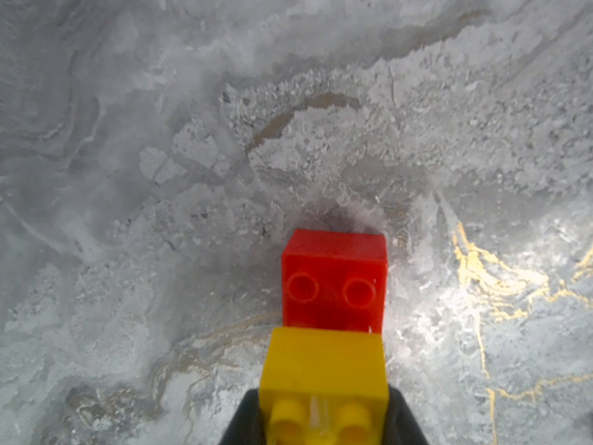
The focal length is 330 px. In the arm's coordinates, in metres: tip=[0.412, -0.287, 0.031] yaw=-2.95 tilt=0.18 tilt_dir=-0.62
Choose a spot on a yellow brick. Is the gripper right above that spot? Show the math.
Yellow brick: pixel (325, 389)
Going straight down, the gripper lands at: (326, 409)
Error right in the picture ≈ 0.001 m
Error up in the picture ≈ 0.013 m
Picture right, in the arm's axes = (cos(yaw), sin(yaw)) = (cos(-2.95), sin(-2.95)) = (-0.982, -0.190)
Picture up, in the arm's axes = (-sin(yaw), cos(yaw)) = (0.190, -0.982)
Move = error right · picture right + error up · picture up = 0.001 · (-0.982, -0.190) + 0.013 · (0.190, -0.982) = (0.001, -0.013) m
Goal = tip + move = (0.412, -0.287) + (0.001, -0.013) = (0.413, -0.300) m
Length of the move = √(0.001² + (-0.013)²) = 0.013 m
Lined up (within 0.02 m)? 0.013 < 0.02, so yes
